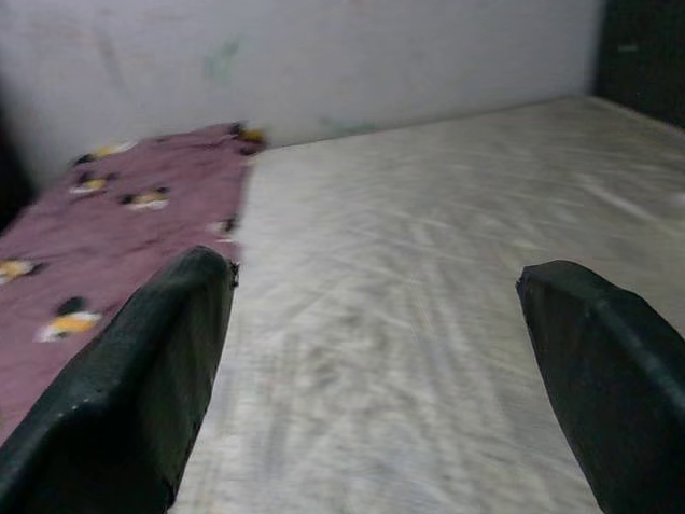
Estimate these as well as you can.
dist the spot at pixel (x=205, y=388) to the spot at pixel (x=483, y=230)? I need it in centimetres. About 82.2 centimetres, straight-line.
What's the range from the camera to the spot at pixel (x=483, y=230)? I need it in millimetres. Estimated at 848 millimetres.
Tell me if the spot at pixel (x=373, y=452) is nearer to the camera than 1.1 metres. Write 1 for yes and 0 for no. 1
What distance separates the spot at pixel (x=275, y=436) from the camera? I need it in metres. Depth: 0.537 metres.
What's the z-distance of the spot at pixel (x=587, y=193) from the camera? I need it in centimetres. Close to 90.6 centimetres.
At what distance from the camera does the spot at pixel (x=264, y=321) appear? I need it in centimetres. Around 72.1 centimetres.
